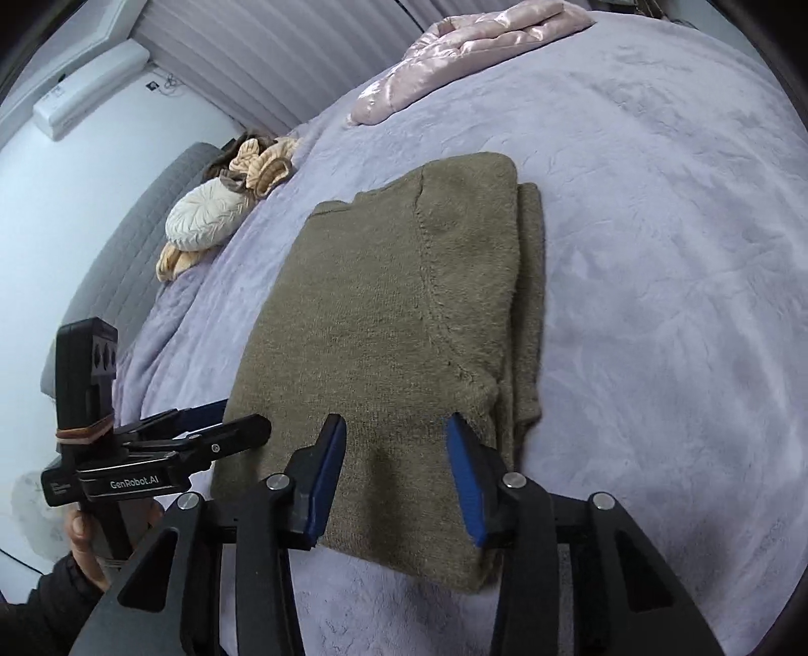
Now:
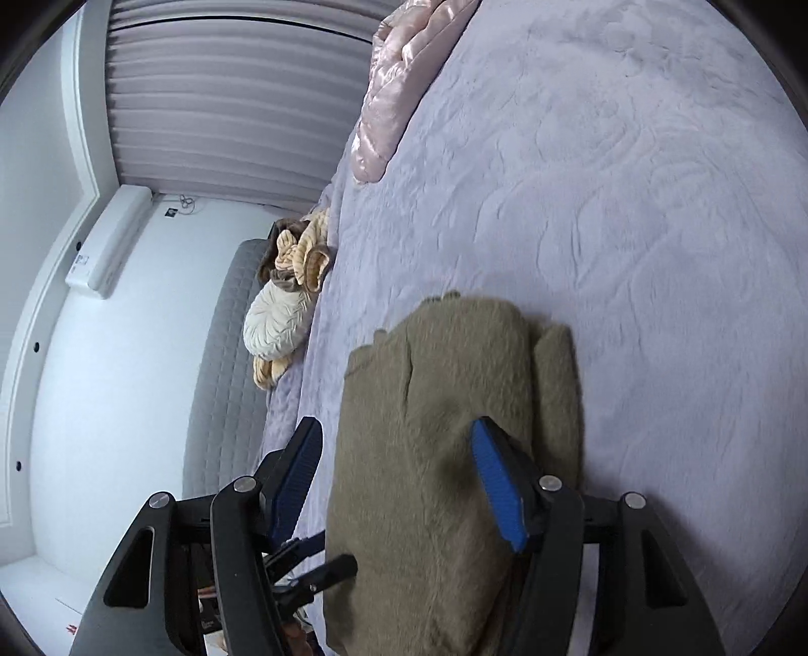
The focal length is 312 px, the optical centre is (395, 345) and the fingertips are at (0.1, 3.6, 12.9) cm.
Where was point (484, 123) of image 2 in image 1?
[511, 103]
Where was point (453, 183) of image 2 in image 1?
[469, 125]
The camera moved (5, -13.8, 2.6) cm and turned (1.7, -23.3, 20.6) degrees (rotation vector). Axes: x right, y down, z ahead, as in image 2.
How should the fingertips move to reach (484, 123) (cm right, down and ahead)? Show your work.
Same point in image 1: (511, 103)
Lens distortion: too large to triangulate
Depth ≈ 17.9 cm
Right of the camera ≈ 6.5 cm
Down from the camera ≈ -16.3 cm
Offset = (right, down, depth) − fingertips = (6.5, -16.3, 17.9) − (0.1, 3.6, 12.9) = (6.4, -19.9, 5.0) cm
Would the fingertips close on that exact spot? no
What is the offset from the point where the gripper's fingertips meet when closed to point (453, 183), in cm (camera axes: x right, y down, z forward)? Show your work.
Same point in image 1: (469, 125)
Lens distortion: too large to triangulate
Depth ≈ 21.2 cm
Right of the camera ≈ 4.4 cm
Down from the camera ≈ -12.4 cm
Offset = (right, down, depth) − fingertips = (4.4, -12.4, 21.2) − (0.1, 3.6, 12.9) = (4.3, -16.0, 8.3) cm
Would the fingertips close on that exact spot? no
